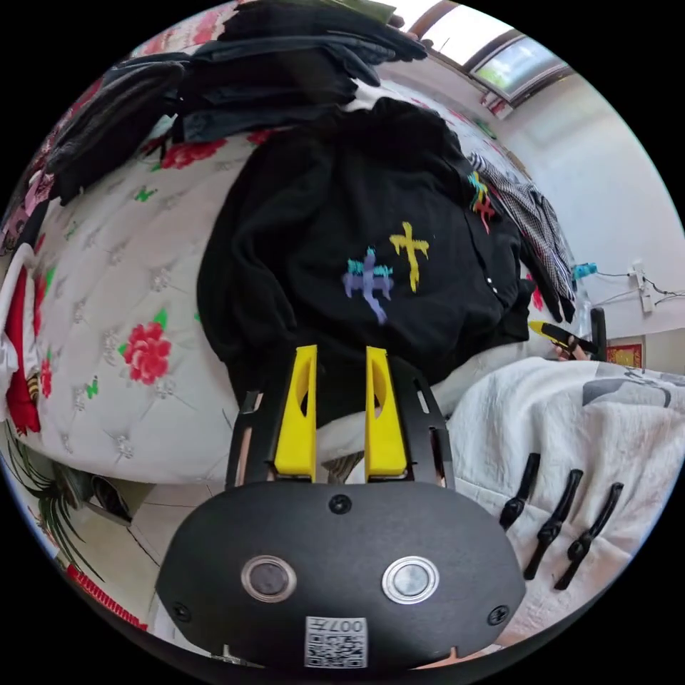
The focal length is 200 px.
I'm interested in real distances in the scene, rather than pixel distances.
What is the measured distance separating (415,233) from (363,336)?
0.731 feet

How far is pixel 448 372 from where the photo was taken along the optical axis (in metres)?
0.308

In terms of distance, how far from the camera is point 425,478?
0.058 meters

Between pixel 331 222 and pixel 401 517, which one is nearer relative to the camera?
pixel 401 517

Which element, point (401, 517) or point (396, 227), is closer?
point (401, 517)

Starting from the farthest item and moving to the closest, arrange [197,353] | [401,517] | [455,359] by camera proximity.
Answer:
1. [455,359]
2. [197,353]
3. [401,517]

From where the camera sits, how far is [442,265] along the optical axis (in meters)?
0.328

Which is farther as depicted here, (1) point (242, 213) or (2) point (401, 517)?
(1) point (242, 213)

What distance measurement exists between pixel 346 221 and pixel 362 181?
0.106 m

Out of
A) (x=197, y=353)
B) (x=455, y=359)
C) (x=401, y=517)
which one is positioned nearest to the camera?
(x=401, y=517)

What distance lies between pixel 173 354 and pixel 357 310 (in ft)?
0.866

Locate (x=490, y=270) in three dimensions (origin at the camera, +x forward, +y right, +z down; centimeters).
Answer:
(35.4, 31.8, -17.1)

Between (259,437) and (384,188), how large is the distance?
420 millimetres

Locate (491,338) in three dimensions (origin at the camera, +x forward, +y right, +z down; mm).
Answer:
(349, 302, -21)

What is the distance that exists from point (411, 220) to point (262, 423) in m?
0.392

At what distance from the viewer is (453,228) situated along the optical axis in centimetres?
35.0

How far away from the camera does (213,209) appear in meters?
0.240

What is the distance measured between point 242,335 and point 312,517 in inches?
8.86

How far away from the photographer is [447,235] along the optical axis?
34.2cm

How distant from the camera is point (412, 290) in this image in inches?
11.95

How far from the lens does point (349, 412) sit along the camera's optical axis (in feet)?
0.875

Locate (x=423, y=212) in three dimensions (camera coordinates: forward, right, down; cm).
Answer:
(32.7, 15.4, -27.0)

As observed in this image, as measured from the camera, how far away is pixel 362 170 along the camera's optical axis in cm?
28.8
